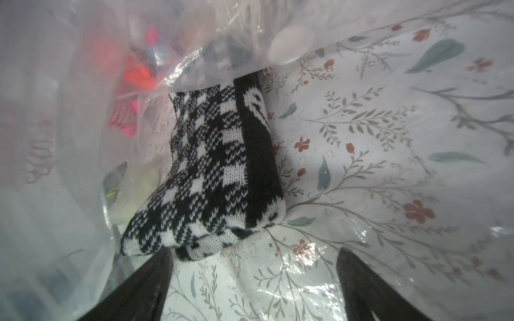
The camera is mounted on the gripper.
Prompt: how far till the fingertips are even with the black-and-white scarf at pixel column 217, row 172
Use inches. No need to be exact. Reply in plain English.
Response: Along the tool axis, the black-and-white scarf at pixel column 217, row 172 sits beyond the tool tip by 3 inches.

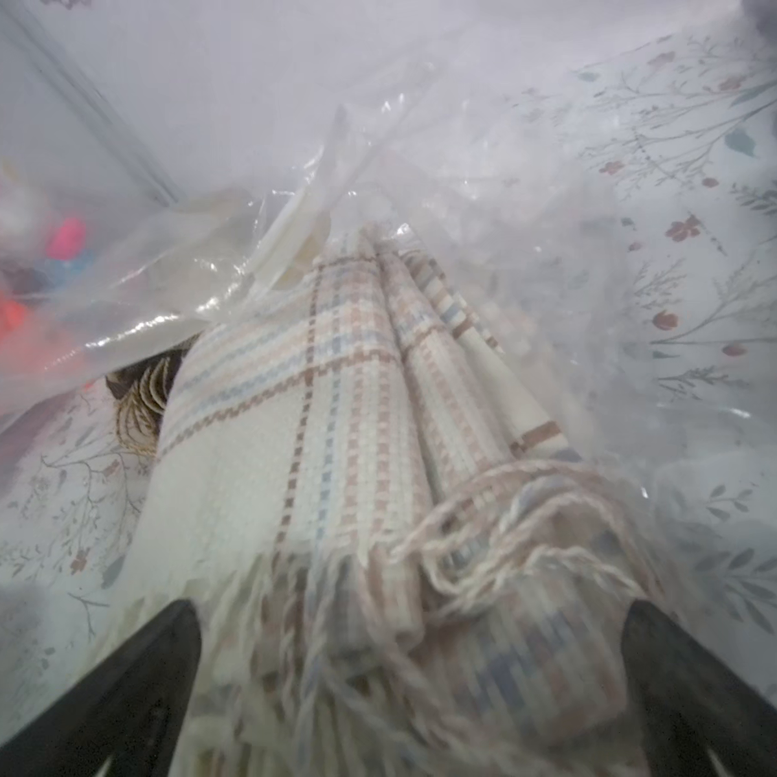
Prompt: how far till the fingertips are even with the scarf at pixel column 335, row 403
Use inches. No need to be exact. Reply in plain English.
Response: Along the tool axis, the scarf at pixel column 335, row 403 sits beyond the tool tip by 4 inches.

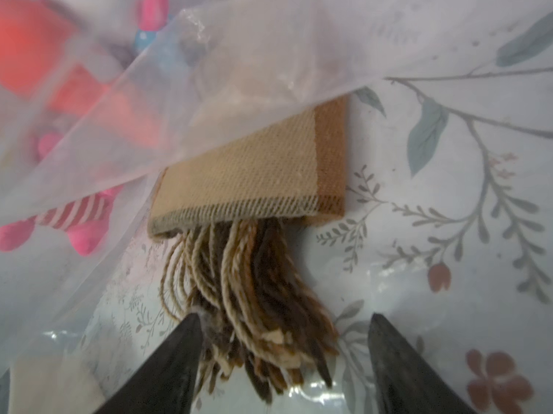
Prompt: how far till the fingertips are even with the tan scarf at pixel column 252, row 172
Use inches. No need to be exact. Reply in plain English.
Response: Along the tool axis, the tan scarf at pixel column 252, row 172 sits beyond the tool tip by 2 inches.

